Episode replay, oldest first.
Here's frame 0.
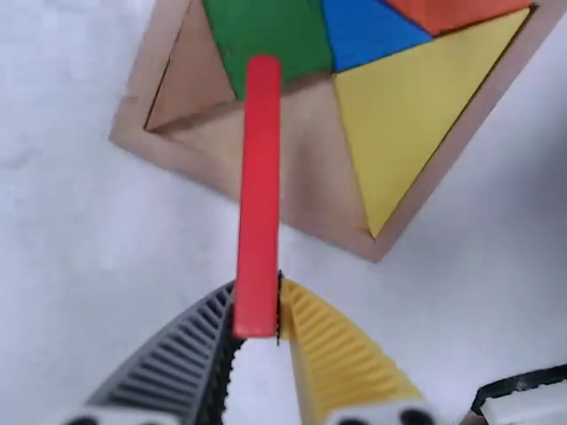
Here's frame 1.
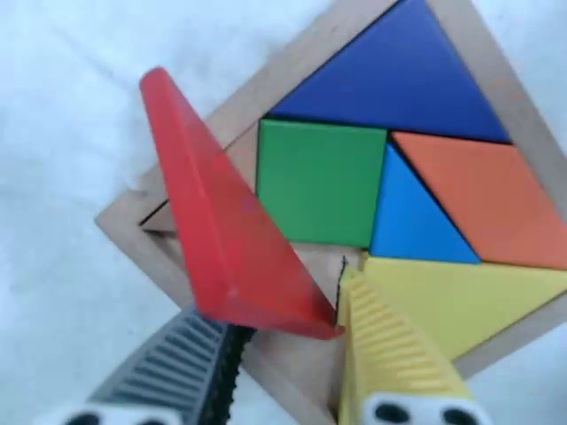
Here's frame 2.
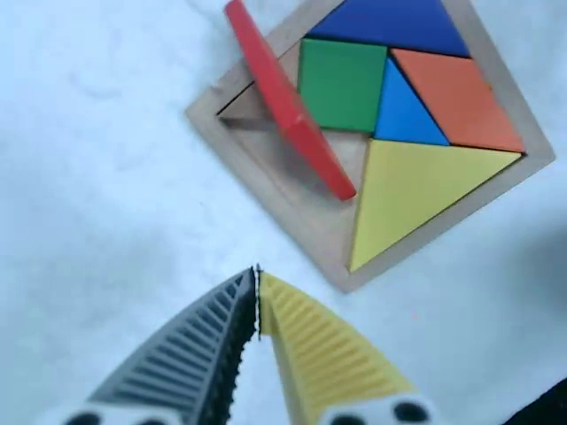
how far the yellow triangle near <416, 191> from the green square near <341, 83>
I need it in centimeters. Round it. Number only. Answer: 6
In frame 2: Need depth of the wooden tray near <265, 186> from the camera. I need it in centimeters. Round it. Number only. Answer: 20
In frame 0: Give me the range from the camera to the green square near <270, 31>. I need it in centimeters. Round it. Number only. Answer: 13
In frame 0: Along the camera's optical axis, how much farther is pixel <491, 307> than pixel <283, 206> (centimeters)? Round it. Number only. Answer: 4
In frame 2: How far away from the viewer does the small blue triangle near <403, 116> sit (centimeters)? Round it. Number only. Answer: 18
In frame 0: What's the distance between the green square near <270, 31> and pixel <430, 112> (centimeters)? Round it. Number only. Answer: 7
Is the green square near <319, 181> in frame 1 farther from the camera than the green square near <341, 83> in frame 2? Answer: no
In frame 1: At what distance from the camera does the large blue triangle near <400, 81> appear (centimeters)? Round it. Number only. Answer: 10
